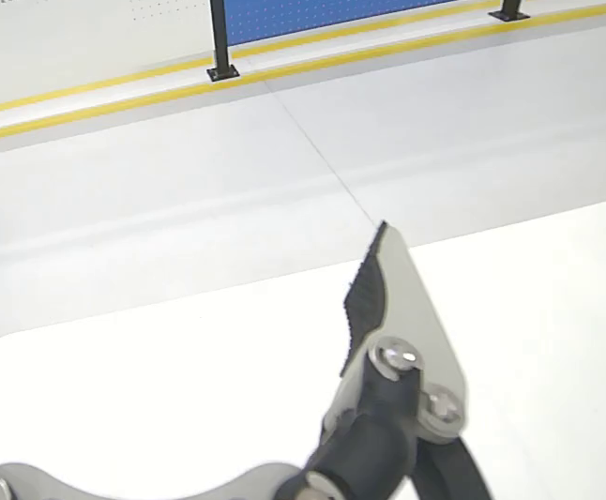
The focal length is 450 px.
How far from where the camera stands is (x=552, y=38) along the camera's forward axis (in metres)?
2.213

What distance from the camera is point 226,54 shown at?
2022 mm

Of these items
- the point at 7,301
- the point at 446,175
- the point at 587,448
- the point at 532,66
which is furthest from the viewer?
the point at 532,66

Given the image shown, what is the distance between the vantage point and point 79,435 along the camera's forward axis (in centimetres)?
34.9

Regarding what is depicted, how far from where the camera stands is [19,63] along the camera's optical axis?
1.707 metres

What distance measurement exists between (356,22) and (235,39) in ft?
1.916

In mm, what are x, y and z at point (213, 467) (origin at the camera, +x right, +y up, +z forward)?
(-66, -166, 348)

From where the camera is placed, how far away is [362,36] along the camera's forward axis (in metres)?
2.238

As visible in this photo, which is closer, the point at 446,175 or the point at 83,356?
the point at 83,356

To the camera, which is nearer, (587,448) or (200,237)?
(587,448)

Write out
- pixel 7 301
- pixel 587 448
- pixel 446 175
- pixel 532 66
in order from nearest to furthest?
pixel 587 448 < pixel 7 301 < pixel 446 175 < pixel 532 66

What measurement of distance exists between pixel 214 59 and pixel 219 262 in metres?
1.225

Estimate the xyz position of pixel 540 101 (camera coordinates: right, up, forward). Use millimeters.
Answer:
(857, 547, 1885)

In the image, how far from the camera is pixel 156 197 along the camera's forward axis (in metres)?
1.482

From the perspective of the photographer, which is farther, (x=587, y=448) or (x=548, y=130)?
(x=548, y=130)

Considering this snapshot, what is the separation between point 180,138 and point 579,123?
1.393m

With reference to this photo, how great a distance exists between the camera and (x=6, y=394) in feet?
1.193

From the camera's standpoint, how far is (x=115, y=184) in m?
1.524

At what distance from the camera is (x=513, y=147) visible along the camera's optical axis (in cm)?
168.6

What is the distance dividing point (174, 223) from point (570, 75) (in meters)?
1.668

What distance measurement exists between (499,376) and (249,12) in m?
1.968

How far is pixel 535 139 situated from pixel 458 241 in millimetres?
1390

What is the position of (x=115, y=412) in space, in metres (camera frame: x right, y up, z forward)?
(-0.155, -0.141, 0.367)
